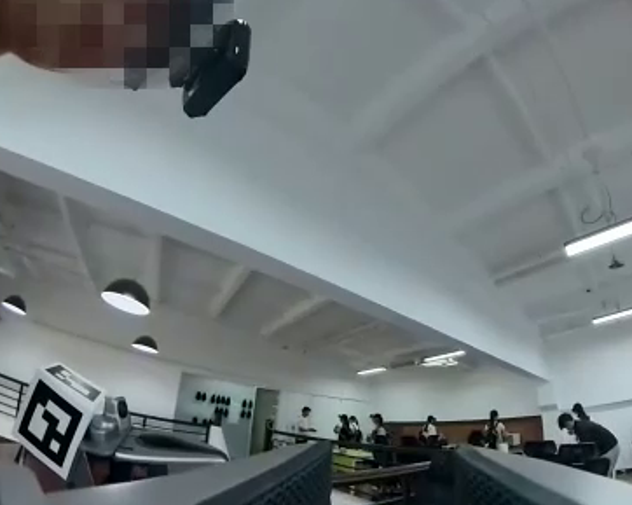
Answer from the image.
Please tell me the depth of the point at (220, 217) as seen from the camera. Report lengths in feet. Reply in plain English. Looks like 5.0 ft.
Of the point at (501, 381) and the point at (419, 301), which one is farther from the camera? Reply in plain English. The farther one is the point at (501, 381).
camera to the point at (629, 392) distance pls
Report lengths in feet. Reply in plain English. Roughly 6.5 ft from the viewpoint.
